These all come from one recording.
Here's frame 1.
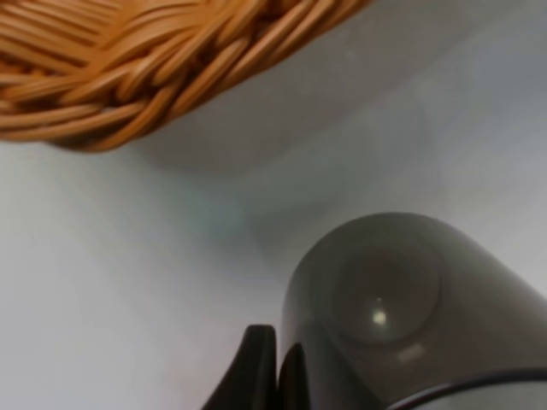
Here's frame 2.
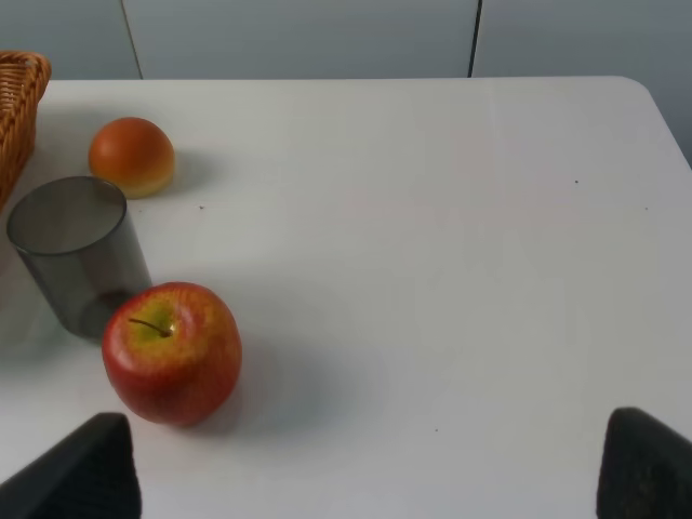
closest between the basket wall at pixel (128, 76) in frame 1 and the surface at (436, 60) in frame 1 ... basket wall at pixel (128, 76) in frame 1
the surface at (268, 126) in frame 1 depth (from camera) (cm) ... 16
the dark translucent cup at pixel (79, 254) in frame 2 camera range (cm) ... 37
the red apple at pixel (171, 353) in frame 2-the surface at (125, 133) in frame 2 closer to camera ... red apple at pixel (171, 353) in frame 2
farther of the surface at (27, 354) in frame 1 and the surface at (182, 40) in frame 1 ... surface at (27, 354) in frame 1
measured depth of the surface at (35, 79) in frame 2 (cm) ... 54
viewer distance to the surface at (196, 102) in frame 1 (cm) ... 10
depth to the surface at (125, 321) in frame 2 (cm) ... 37
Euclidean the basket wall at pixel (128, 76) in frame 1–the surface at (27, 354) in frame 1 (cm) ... 13
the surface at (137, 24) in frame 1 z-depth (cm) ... 10
